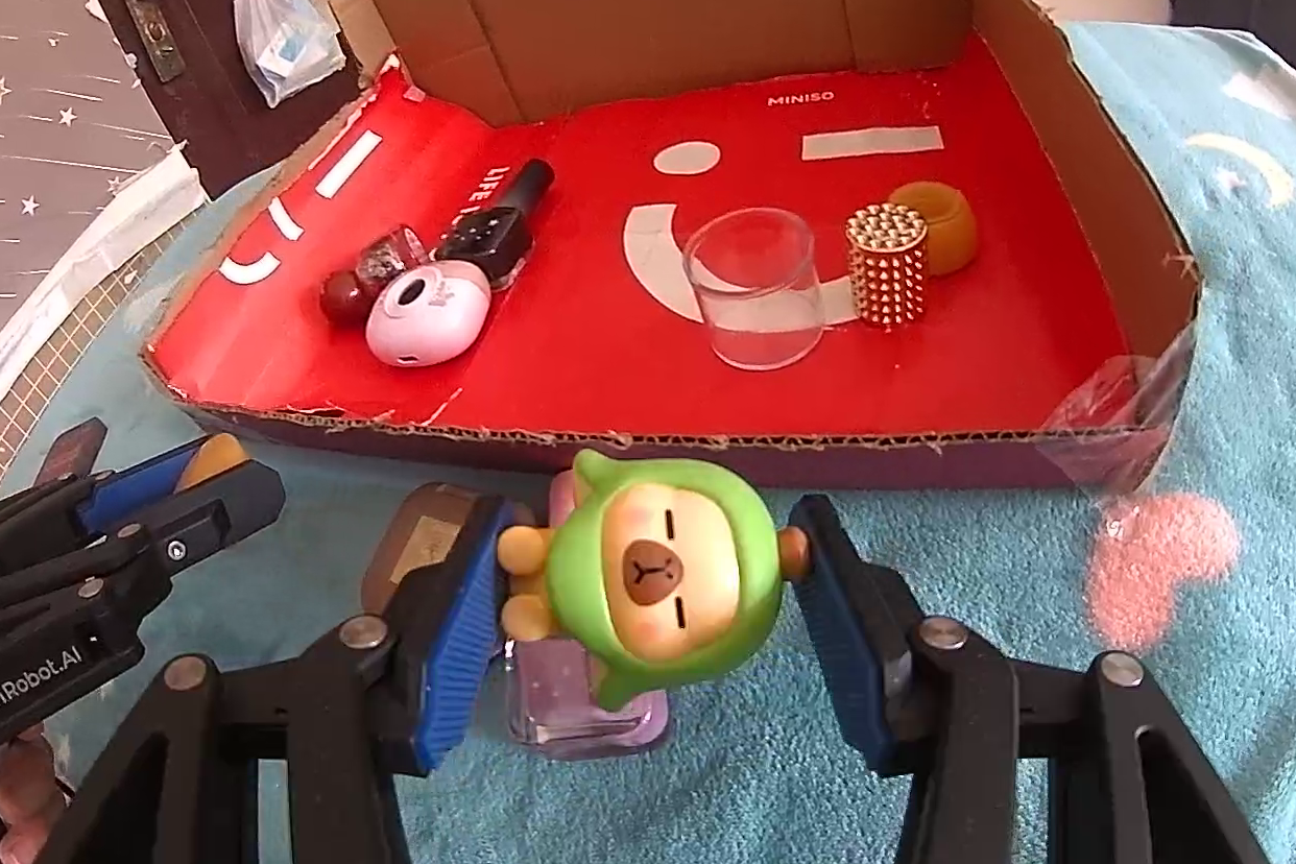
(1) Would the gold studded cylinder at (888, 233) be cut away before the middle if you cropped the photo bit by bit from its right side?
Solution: yes
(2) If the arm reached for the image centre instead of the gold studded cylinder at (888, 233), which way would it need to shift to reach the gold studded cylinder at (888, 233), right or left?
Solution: right
